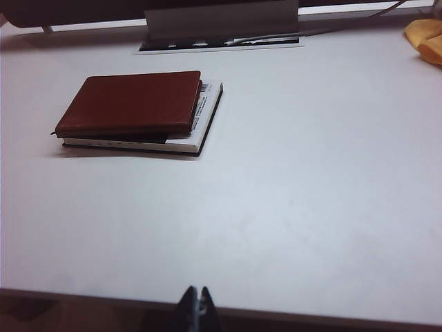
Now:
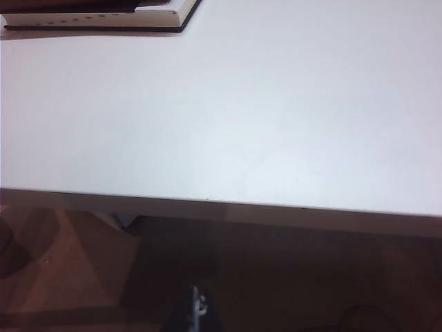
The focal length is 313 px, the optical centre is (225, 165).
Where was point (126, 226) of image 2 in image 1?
hidden
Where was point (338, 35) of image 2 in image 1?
[309, 165]
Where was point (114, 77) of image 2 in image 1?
[154, 200]
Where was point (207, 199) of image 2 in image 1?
[225, 307]
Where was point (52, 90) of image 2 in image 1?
[110, 211]
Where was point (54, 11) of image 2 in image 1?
[103, 138]
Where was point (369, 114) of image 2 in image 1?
[327, 239]
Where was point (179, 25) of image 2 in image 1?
[197, 151]
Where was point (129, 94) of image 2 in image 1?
[166, 216]
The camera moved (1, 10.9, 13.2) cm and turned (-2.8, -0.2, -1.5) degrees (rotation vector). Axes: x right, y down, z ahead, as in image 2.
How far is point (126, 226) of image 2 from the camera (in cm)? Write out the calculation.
In image 1: hidden, so can't triangulate
Depth: about 105.9 cm
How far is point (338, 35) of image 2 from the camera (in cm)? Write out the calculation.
In image 1: (309, 165)
Lens distortion: small
Without the rotation = (309, 165) rotated by (2.8, 0.2, 1.5) degrees = (310, 152)
Parallax in y = 152 - 35 = 117 px
Pixels from centre = 152 - 165 = -13 px
Depth = (focal length * move down - pixels from centre * move ahead) / parallax = (313 * 10.9 - (-13) * 13.2) / 117 = (3411.7 - (-171.6)) / 117 = 3583.3 / 117 = 30.6 cm
